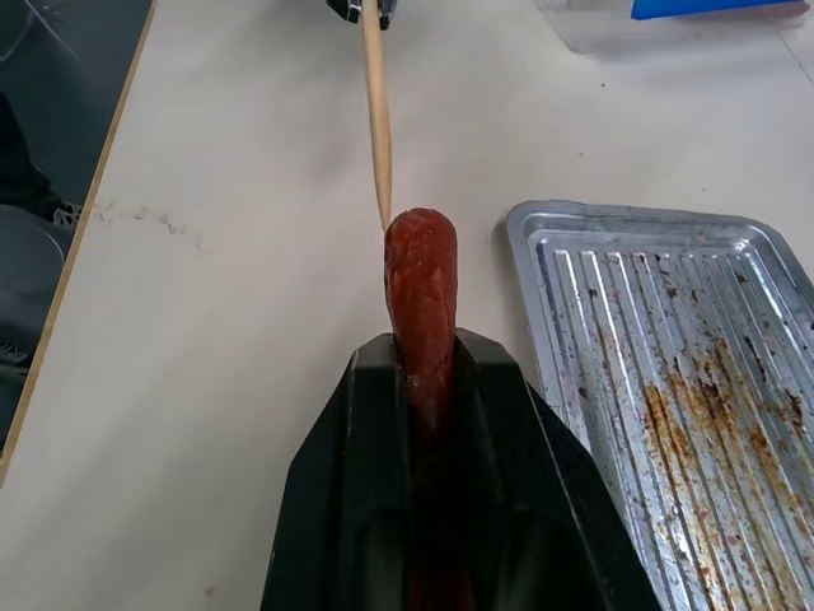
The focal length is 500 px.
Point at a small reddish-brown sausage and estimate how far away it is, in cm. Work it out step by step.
Position in the image: (420, 241)
Edge pixels: (420, 209), (420, 434)
Size in the image = 434 − 209 = 225 px
True size ≈ 3.8 cm
Distance = focal length × true size / size in the image = 500 × 3.8 / 225 = 8.4 cm
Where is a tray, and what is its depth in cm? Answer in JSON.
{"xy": [670, 318], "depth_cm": 21.5}
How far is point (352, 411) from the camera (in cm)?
6.5
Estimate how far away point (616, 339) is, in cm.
20.7
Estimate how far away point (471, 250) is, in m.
0.222
